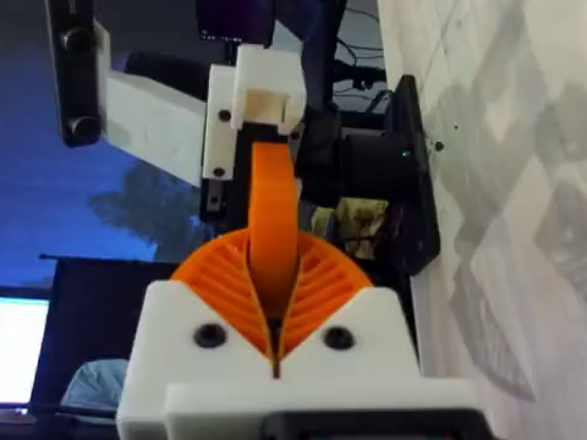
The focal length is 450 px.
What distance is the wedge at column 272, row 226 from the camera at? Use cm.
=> 17.1 centimeters
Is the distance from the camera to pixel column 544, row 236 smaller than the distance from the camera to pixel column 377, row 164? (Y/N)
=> Y
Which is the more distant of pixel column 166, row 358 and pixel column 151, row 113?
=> pixel column 151, row 113
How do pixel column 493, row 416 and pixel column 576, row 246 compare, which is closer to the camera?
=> pixel column 576, row 246
